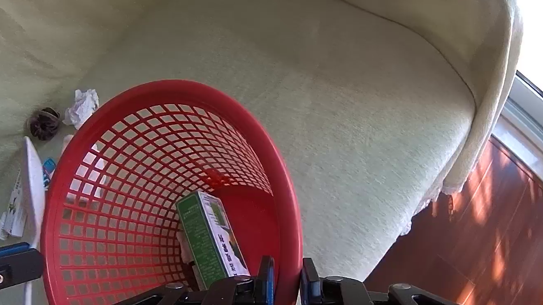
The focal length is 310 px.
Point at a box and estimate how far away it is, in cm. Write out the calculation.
Pixel: (214, 247)
Endpoints: (188, 244), (232, 230)
Size in pixels = √((232 - 188)² + (244 - 230)²) = 46 px
Real size ≈ 4.5 cm
Distance from the camera = focal length · real size / size in pixels = 310 · 4.5 / 46 = 30.3 cm
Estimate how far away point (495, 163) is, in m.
0.748
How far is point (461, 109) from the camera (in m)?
0.394
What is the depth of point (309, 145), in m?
0.374
